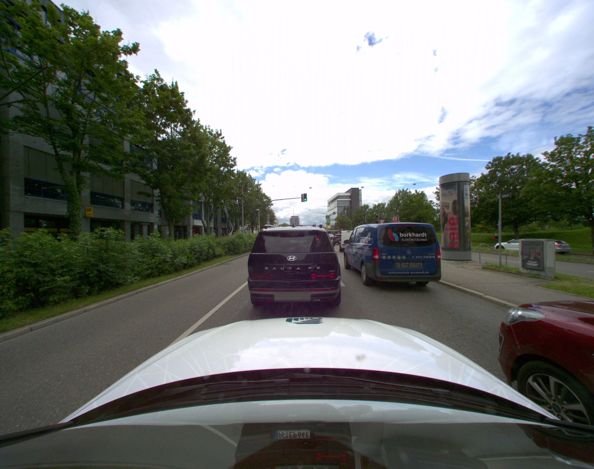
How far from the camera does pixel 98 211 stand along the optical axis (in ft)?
55.2

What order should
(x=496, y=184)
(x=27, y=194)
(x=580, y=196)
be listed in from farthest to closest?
(x=496, y=184), (x=580, y=196), (x=27, y=194)

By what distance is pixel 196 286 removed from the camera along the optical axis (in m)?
7.06

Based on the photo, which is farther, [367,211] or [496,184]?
[367,211]

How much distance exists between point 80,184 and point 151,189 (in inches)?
359

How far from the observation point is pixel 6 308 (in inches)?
166

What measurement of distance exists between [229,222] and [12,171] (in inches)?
1194

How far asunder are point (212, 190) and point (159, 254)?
18.3m

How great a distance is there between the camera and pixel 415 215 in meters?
41.1

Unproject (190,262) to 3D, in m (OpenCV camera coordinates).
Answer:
(-5.37, 1.41, 10.82)

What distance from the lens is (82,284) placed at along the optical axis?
5755 millimetres

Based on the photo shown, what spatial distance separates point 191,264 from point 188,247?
113 centimetres

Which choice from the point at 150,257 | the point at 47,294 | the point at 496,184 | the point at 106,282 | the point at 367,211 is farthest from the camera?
the point at 367,211

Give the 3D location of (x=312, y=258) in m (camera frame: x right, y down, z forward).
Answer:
(0.21, 0.44, 3.95)

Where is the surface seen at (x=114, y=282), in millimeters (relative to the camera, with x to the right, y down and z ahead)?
(-5451, 1429, 6492)

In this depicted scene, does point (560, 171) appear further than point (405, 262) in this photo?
Yes

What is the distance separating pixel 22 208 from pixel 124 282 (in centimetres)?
1148

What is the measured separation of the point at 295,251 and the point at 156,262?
703 cm

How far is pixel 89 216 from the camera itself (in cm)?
1579

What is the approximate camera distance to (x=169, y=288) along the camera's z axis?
706 centimetres

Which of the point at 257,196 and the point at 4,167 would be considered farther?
the point at 257,196

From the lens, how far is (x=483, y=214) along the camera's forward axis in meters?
36.1

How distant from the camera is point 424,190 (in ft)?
147
